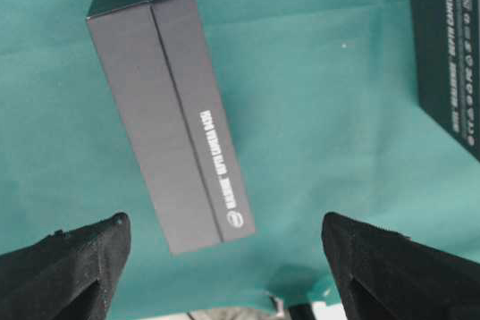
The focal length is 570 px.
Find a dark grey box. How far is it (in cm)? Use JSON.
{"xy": [171, 116], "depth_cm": 28.8}
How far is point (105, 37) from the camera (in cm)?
26.4
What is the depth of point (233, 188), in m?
0.31
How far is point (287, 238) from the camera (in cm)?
45.9
